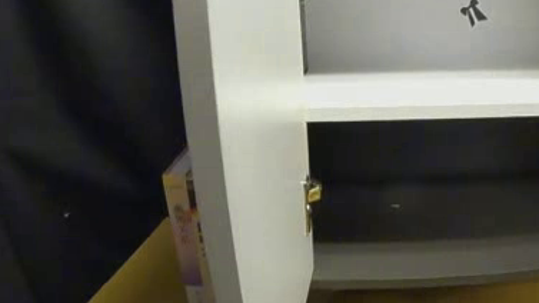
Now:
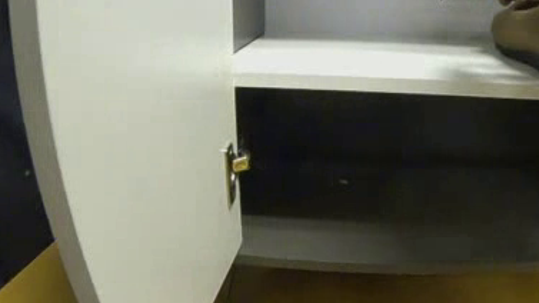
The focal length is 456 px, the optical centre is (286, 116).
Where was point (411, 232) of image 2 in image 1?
[470, 245]
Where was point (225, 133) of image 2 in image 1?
[301, 166]
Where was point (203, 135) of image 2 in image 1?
[293, 166]
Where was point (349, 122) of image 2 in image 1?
[395, 147]
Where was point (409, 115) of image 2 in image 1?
[451, 137]
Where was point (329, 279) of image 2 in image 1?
[390, 297]
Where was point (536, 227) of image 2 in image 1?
out of view
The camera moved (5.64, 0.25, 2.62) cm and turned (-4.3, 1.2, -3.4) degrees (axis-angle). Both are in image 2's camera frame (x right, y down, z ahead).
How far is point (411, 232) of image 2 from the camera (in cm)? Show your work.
In image 1: (470, 245)
Lens distortion: too large to triangulate
Depth ≈ 45.2 cm
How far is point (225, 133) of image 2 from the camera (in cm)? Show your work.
In image 1: (301, 166)
Lens distortion: too large to triangulate
Depth ≈ 38.3 cm
